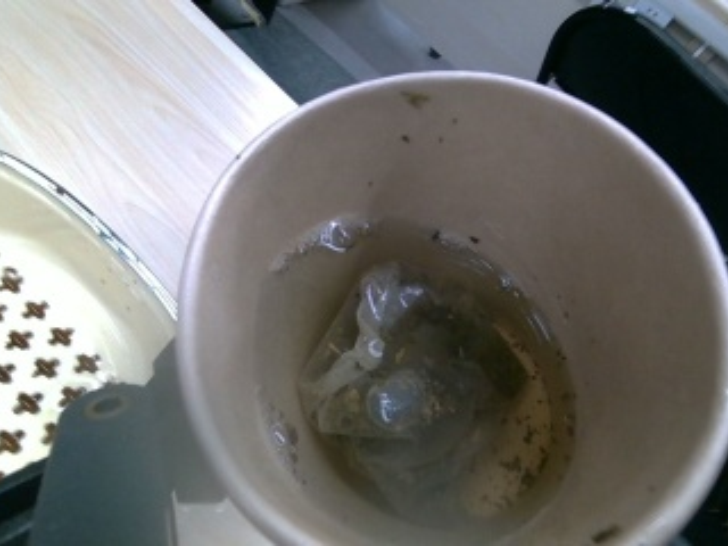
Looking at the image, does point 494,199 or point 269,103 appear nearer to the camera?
point 494,199

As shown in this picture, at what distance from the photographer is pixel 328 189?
108 millimetres

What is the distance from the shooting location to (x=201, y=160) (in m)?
0.36

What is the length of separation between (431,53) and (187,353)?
2083 millimetres

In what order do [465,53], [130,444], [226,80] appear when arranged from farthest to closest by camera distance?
[465,53] → [226,80] → [130,444]

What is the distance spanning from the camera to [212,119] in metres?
0.39

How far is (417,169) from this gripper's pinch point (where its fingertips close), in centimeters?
3.0

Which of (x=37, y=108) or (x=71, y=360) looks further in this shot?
(x=37, y=108)

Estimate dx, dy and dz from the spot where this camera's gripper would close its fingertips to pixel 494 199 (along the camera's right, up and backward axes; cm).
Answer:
(1.8, 2.3, -0.2)

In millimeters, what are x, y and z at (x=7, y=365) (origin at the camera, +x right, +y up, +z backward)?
(-107, -28, -151)

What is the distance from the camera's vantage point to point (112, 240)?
0.519ft

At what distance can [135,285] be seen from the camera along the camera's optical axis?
15.8 cm

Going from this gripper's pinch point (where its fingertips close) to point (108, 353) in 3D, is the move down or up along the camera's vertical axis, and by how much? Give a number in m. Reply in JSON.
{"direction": "down", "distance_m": 0.020}

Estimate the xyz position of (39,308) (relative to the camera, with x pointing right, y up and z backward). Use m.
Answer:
(-0.105, -0.011, -0.163)

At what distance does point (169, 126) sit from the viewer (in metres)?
0.37

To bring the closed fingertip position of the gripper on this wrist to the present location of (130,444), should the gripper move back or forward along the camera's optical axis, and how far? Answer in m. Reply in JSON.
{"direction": "back", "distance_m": 0.052}

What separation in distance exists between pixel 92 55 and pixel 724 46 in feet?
3.79

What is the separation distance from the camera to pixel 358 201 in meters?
0.12

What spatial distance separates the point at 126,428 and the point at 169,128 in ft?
1.15

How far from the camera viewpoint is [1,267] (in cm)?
16.6

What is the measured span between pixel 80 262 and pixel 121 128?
0.22 metres

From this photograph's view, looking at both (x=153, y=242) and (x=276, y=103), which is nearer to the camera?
(x=153, y=242)

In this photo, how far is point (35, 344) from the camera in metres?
0.16

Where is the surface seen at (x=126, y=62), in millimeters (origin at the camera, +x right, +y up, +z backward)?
(-185, 165, -391)

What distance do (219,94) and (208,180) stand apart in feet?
0.33

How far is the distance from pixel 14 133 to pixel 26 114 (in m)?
0.02

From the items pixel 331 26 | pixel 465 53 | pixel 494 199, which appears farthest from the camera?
pixel 331 26
